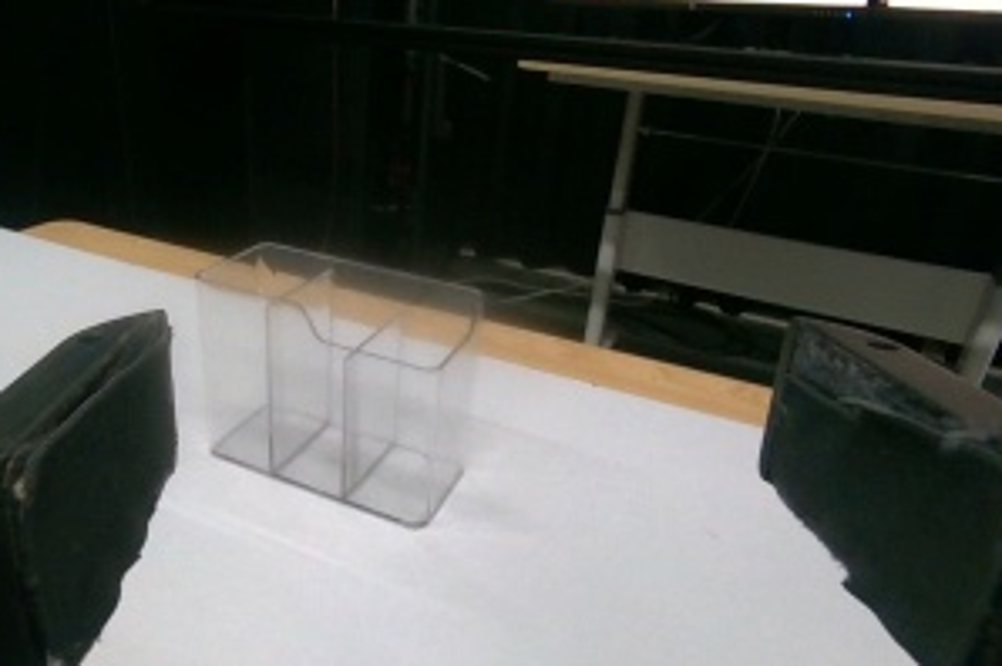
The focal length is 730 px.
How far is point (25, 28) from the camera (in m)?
1.386
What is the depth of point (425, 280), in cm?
35.9
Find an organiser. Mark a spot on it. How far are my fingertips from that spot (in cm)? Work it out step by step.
Where the fingertips would meet: pixel (453, 361), depth ~ 11.2 cm
Organiser: pixel (314, 405), depth ~ 34.2 cm
Ahead = object depth - fingertip depth = 34.2 - 11.2 = 23.0 cm
Right of the fingertips ~ -4.7 cm
Down from the fingertips ~ 3.4 cm
Straight-line distance = sqrt(ahead**2 + right**2 + down**2) = sqrt(23.0**2 + (-4.7)**2 + 3.4**2) = 23.7 cm
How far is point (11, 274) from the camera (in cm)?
59.5
